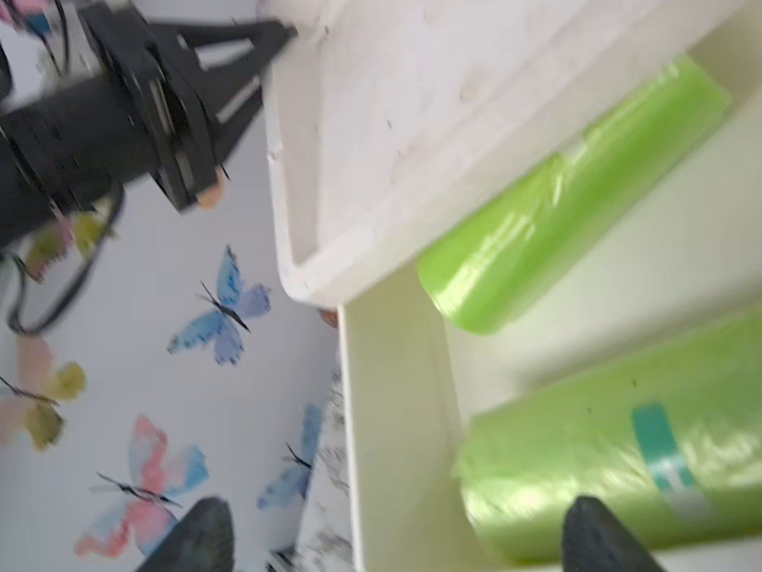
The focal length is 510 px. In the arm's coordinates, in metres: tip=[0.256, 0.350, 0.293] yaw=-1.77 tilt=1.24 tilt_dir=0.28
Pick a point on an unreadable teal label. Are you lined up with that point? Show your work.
Unreadable teal label: at (665, 449)
Going straight down, the gripper lands at: (705, 546)
Gap right in the picture: about 0.016 m (measured parallel to the ground, though from here the point appears left of the landing spot)
Gap up in the picture: about 0.020 m
Picture right, in the arm's axes = (cos(yaw), sin(yaw)) = (cos(-1.77), sin(-1.77)) = (-0.198, -0.980)
Picture up, in the arm's axes = (-sin(yaw), cos(yaw)) = (0.980, -0.198)
Move = gap right * picture right + gap up * picture up = 0.016 * (-0.198, -0.980) + 0.020 * (0.980, -0.198) = (0.016, -0.020) m
New position = tip + move = (0.256, 0.350) + (0.016, -0.020) = (0.272, 0.330) m
Distance to move = sqrt(0.016^2 + (-0.020)^2) = 0.026 m
Lined up (within 0.02 m)? 0.026 >= 0.02, so no
